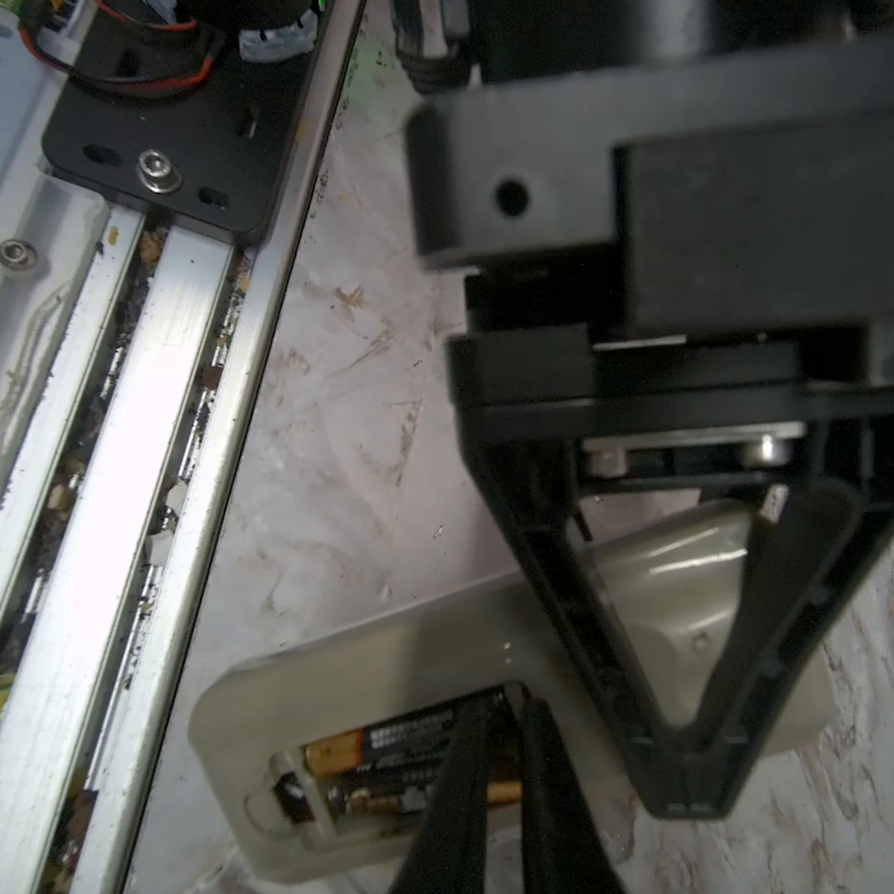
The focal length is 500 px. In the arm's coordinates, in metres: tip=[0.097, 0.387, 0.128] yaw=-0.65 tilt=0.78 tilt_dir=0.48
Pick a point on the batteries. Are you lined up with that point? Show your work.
Batteries: pixel (398, 736)
Where the gripper would land, going straight down: (385, 641)
Gap right in the image: about -0.015 m (as if seen from straight overhead; perspective puts the point's pixel right of the landing spot)
Gap up in the image: about -0.003 m
Image right, in the arm's axes = (cos(yaw), sin(yaw)) = (cos(-0.65), sin(-0.65)) = (0.796, -0.605)
Image up, in the arm's axes = (-sin(yaw), cos(yaw)) = (0.605, 0.796)
Move = gap right * image right + gap up * image up = -0.015 * (0.796, -0.605) + (-0.003) * (0.605, 0.796) = (-0.014, 0.007) m
Goal = tip + move = (0.097, 0.387) + (-0.014, 0.007) = (0.083, 0.394) m
Length of the move = sqrt((-0.014)^2 + 0.007^2) = 0.016 m
Lined up (within 0.02 m)? 0.016 < 0.02, so yes
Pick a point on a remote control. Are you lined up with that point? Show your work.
Remote control: pixel (359, 658)
Where the gripper would land, going straight down: (385, 641)
Gap right in the image: about -0.023 m
Gap up in the image: about 0.011 m (as if seen from straight overhead; perspective puts the point's pixel below the landing spot)
Image right, in the arm's axes = (cos(yaw), sin(yaw)) = (cos(-0.65), sin(-0.65)) = (0.796, -0.605)
Image up, in the arm's axes = (-sin(yaw), cos(yaw)) = (0.605, 0.796)
Move = gap right * image right + gap up * image up = -0.023 * (0.796, -0.605) + 0.011 * (0.605, 0.796) = (-0.012, 0.023) m
Goal = tip + move = (0.097, 0.387) + (-0.012, 0.023) = (0.085, 0.410) m
Length of the move = sqrt((-0.012)^2 + 0.023^2) = 0.026 m
Lined up (within 0.02 m)? 0.026 >= 0.02, so no
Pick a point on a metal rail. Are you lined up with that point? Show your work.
Metal rail: pixel (127, 464)
Where the gripper would land, going straight down: (385, 641)
Gap right in the image: about -0.092 m
Gap up in the image: about 0.060 m
Image right, in the arm's axes = (cos(yaw), sin(yaw)) = (cos(-0.65), sin(-0.65)) = (0.796, -0.605)
Image up, in the arm's axes = (-sin(yaw), cos(yaw)) = (0.605, 0.796)
Move = gap right * image right + gap up * image up = -0.092 * (0.796, -0.605) + 0.060 * (0.605, 0.796) = (-0.037, 0.103) m
Goal = tip + move = (0.097, 0.387) + (-0.037, 0.103) = (0.060, 0.490) m
Length of the move = sqrt((-0.037)^2 + 0.103^2) = 0.109 m
Lined up (within 0.02 m)? 0.109 >= 0.02, so no
